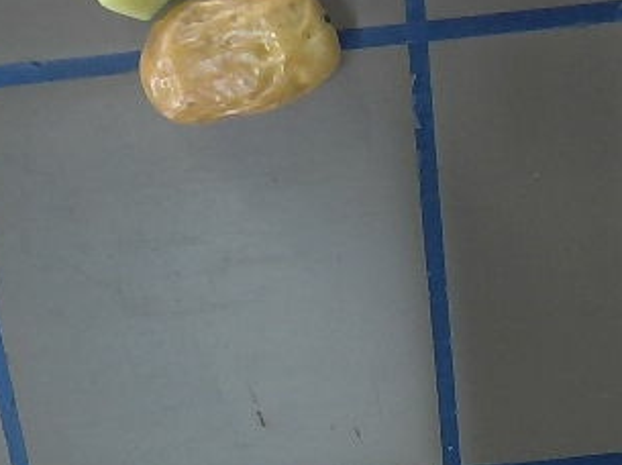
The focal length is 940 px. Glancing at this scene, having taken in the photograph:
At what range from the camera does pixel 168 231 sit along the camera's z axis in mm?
497

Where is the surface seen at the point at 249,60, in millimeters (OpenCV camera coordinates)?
(-27, -77, 440)

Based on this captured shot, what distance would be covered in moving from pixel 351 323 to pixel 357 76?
12.6cm

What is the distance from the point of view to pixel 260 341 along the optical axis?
0.498m

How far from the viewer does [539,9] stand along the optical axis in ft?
1.535

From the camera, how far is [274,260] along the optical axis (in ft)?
1.619

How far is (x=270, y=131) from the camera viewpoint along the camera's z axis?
0.489 m

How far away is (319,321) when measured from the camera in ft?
1.621

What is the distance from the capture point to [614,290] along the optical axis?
478 millimetres

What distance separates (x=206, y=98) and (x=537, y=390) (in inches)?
8.82

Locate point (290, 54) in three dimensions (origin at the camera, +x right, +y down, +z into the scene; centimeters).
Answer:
(-0.9, -8.0, 43.8)

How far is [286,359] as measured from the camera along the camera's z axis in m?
0.497

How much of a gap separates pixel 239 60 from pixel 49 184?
5.07 inches

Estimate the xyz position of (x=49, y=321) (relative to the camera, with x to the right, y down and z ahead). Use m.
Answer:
(-0.137, 0.047, 0.506)

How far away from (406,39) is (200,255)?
151mm

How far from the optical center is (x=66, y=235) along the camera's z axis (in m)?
0.501

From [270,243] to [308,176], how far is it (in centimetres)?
4.0

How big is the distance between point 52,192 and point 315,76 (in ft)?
0.503
